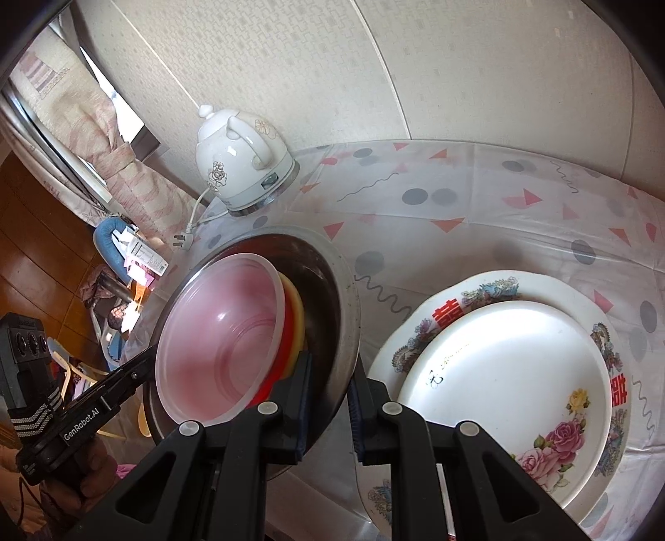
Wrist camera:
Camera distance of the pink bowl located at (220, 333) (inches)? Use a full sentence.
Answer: The pink bowl located at (220, 333) appears at a camera distance of 7.3 in.
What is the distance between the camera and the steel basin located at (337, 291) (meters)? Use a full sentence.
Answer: The steel basin located at (337, 291) sits 0.123 m from the camera.
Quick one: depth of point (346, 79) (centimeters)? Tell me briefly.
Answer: From the lens, point (346, 79) is about 28.5 cm away.
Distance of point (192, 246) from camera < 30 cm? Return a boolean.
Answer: false
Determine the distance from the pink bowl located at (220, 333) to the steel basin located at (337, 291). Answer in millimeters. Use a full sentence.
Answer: The 3D distance between the pink bowl located at (220, 333) and the steel basin located at (337, 291) comes to 114 mm.
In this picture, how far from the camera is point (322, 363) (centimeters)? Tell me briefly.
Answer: The camera is separated from point (322, 363) by 12.3 cm.
